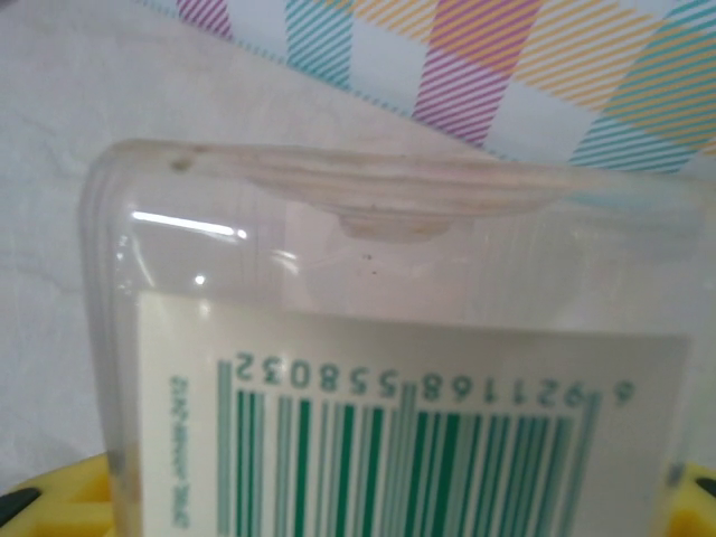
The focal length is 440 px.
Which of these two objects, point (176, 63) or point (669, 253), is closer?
point (669, 253)

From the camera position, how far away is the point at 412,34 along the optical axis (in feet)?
1.426

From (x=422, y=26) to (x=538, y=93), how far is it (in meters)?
0.129

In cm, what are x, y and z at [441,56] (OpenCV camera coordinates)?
(8.8, -21.3, 43.6)

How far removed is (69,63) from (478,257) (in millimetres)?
540

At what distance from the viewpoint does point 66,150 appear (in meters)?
0.447

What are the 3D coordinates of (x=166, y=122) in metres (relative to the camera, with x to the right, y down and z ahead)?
(-0.202, -0.160, 0.473)

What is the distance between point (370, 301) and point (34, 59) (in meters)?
0.544

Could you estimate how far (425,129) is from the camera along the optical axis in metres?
0.486

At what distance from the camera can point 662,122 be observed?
376 mm

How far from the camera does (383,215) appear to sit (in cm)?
24.4

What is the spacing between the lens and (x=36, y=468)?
1.006 feet

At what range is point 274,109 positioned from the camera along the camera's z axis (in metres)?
0.491

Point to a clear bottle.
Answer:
[379, 369]

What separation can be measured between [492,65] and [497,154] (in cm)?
9.8

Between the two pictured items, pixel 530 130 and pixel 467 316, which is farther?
pixel 530 130

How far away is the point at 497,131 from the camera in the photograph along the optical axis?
466 millimetres

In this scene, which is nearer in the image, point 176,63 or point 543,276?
point 543,276
